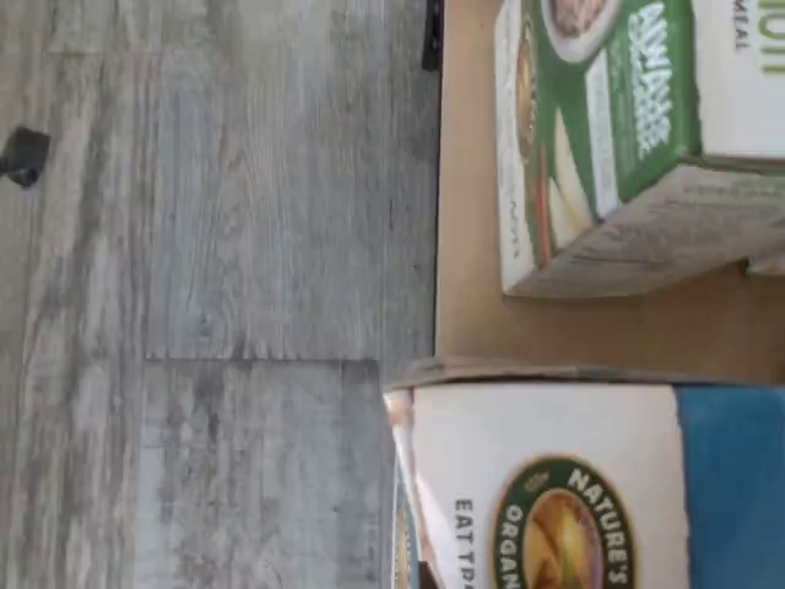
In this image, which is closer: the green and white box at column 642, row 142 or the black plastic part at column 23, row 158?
green and white box
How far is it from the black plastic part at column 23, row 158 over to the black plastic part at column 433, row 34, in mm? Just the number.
245
